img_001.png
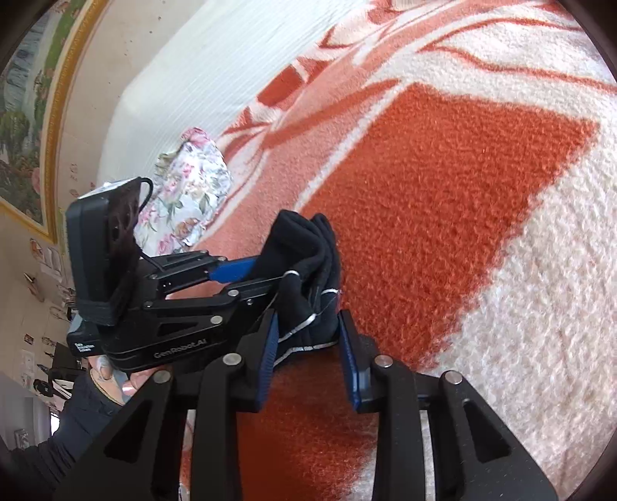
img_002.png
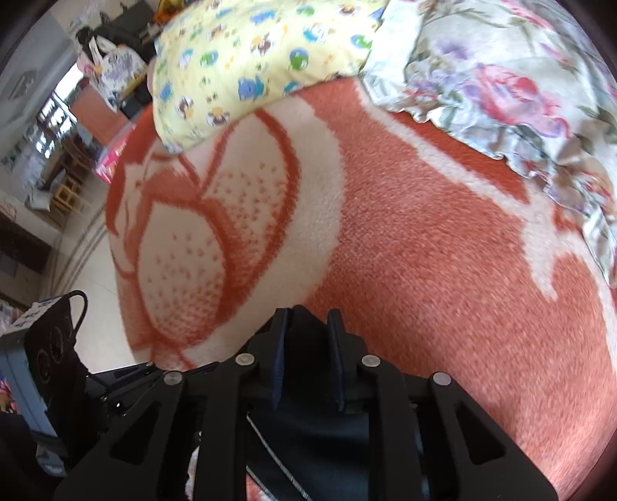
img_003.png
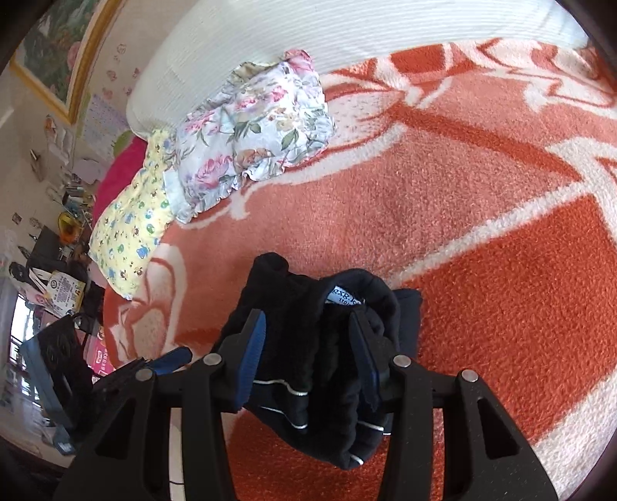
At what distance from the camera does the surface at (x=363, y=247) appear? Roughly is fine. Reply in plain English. The surface at (x=363, y=247) is at a depth of 10 inches.
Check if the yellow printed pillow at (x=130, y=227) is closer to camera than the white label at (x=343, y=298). No.
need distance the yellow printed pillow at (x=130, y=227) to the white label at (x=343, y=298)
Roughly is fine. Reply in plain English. A straight line from the yellow printed pillow at (x=130, y=227) to the white label at (x=343, y=298) would be 25 inches long.
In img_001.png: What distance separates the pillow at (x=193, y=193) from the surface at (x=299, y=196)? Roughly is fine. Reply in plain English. The surface at (x=299, y=196) lies at a distance from the pillow at (x=193, y=193) of about 14 inches.
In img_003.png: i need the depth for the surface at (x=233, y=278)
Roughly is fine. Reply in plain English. The distance between the lens and the surface at (x=233, y=278) is 14 inches.
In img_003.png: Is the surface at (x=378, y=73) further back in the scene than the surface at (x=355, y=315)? Yes.
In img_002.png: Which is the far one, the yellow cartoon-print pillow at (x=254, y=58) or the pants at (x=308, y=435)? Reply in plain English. For the yellow cartoon-print pillow at (x=254, y=58) versus the pants at (x=308, y=435), the deeper object is the yellow cartoon-print pillow.
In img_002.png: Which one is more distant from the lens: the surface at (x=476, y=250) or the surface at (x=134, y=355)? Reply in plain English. Of the two, the surface at (x=476, y=250) and the surface at (x=134, y=355), the farther is the surface at (x=134, y=355).
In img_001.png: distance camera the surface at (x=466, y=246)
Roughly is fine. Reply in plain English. The depth of the surface at (x=466, y=246) is 4 inches.
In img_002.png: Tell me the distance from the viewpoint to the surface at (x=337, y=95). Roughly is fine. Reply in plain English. The camera is separated from the surface at (x=337, y=95) by 9 inches.
